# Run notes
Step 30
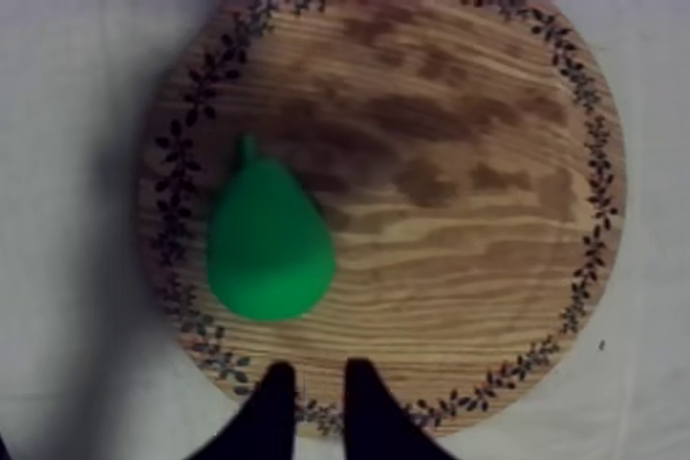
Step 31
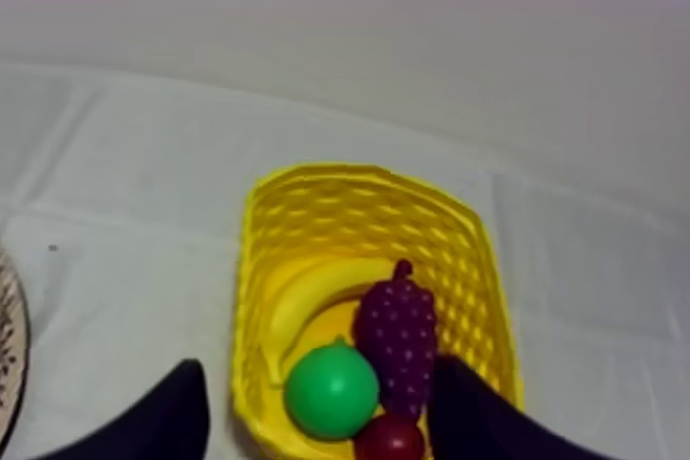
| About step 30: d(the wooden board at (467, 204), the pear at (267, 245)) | 13.0 cm |
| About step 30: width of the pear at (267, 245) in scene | 6.2 cm |
